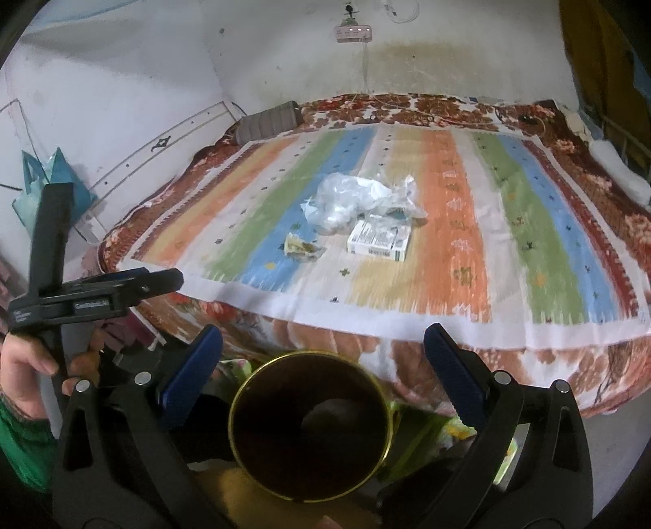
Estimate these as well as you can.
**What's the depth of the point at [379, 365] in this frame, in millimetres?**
approx. 331 mm

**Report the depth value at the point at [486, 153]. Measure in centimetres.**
approx. 61.7 cm

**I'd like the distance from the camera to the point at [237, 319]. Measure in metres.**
approx. 0.425 m

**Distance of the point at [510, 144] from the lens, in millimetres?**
approx. 645 mm

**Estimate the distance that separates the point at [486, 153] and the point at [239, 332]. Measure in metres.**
approx. 0.843 m

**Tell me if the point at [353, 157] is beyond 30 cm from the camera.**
yep

